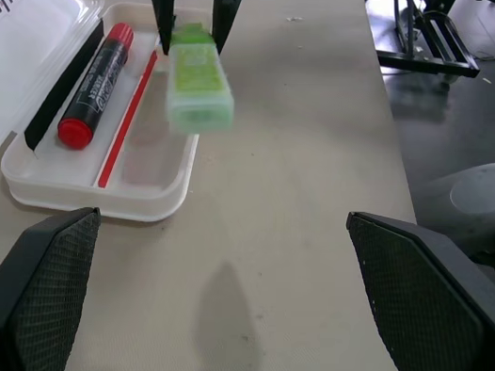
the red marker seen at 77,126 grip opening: 1.7 cm
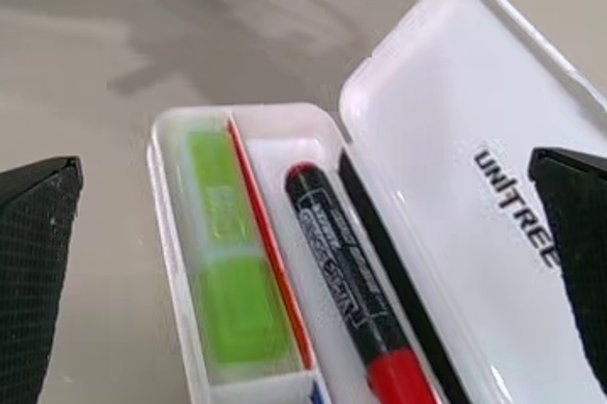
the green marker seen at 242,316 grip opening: 2.7 cm
